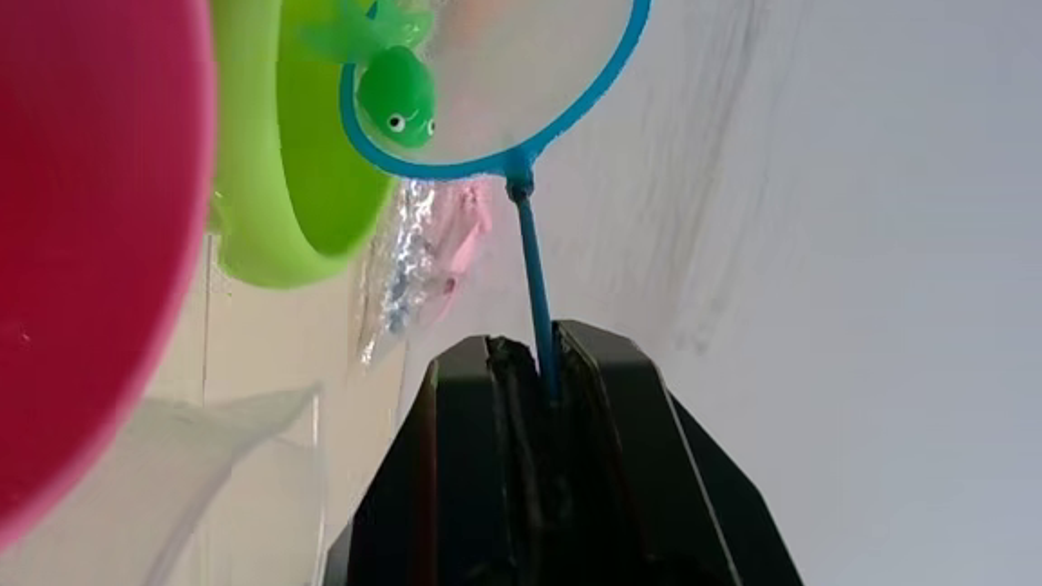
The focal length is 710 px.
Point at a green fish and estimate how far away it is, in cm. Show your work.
Location: (397, 89)
Edge pixels: (358, 85), (429, 29)
Size in pixels = √((429 − 358)² + (85 − 29)²) = 90 px
Physical size ≈ 2.2 cm
Distance from the camera = focal length × physical size ÷ size in pixels = 710 × 2.2 ÷ 90 = 17.4 cm
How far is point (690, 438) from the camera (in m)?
0.07
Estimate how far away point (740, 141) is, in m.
0.67
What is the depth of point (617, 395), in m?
0.07
